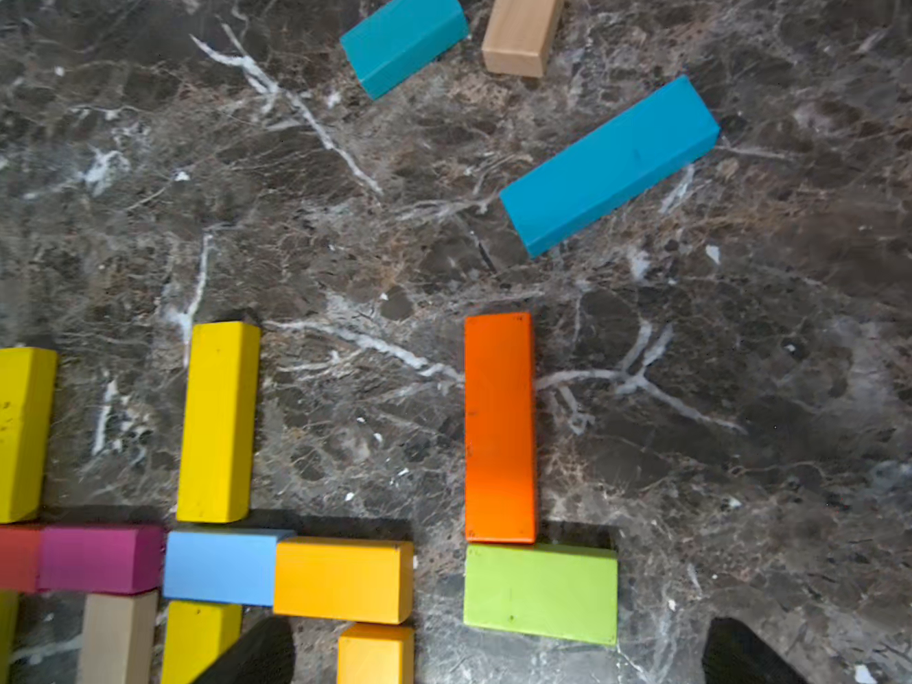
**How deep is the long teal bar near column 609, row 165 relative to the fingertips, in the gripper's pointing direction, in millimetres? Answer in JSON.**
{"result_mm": 152}

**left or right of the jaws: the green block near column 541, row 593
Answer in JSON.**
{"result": "right"}

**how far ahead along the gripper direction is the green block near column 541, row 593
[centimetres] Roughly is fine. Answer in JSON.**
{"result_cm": 6}

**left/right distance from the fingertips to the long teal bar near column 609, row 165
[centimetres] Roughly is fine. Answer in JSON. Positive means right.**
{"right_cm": 5}

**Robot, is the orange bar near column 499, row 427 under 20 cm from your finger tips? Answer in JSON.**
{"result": true}

